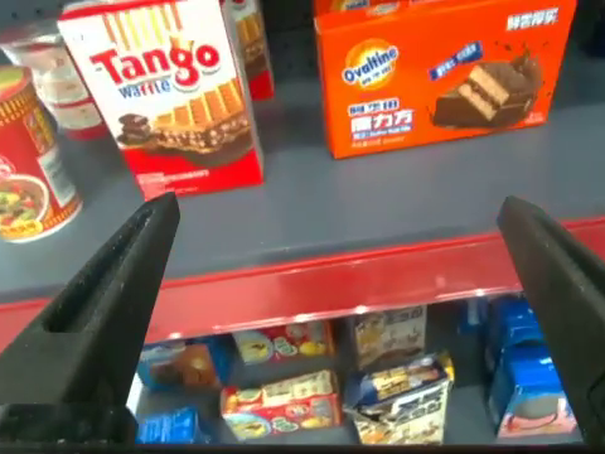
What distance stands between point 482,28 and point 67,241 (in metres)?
0.333

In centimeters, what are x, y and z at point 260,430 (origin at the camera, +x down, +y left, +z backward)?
(28.2, 5.8, -56.3)

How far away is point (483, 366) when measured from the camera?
0.615m

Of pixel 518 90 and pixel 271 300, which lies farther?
pixel 518 90

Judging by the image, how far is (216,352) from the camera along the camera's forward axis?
2.110ft

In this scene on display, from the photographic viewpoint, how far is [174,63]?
0.829 feet

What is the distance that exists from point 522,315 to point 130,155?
49.7 cm

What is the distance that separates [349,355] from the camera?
26.11 inches

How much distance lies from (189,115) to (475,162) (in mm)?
211

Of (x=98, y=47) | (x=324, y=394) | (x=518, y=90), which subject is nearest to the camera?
(x=98, y=47)

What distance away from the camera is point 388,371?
473 mm

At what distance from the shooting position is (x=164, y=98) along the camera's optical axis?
0.267 m

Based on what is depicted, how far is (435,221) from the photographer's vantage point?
10.43 inches

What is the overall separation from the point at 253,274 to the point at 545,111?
26.5cm

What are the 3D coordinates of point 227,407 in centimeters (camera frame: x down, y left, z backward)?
(24.3, 10.1, -54.7)

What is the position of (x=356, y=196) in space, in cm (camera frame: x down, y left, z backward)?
(-2.2, -3.9, -29.6)

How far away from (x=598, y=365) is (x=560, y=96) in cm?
36.3

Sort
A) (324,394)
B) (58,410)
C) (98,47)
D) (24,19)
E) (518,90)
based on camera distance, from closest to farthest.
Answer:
(58,410), (98,47), (518,90), (24,19), (324,394)

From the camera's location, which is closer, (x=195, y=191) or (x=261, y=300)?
(x=261, y=300)

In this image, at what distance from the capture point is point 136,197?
1.100 feet

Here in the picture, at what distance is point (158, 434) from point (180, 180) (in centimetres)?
38.0

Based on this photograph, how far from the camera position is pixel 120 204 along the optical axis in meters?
0.329
